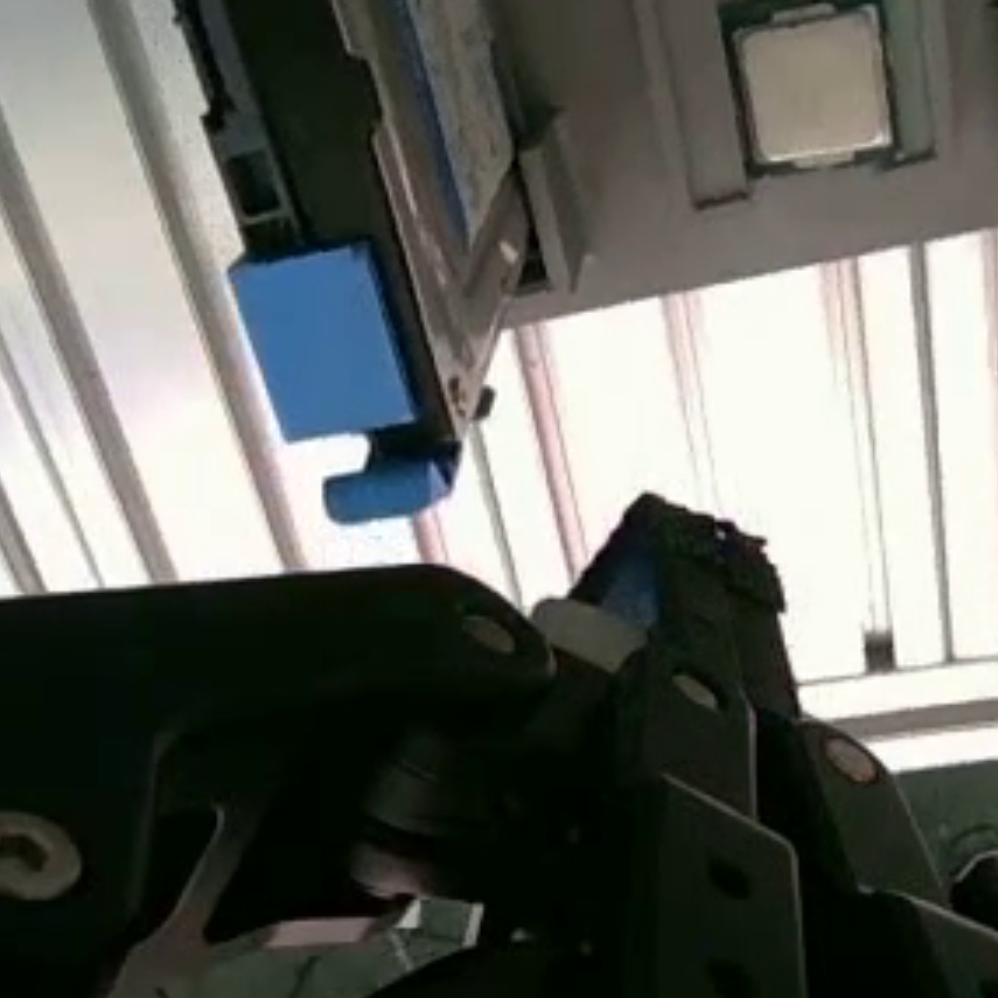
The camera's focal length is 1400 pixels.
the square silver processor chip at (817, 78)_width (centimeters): 3
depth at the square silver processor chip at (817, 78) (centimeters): 31
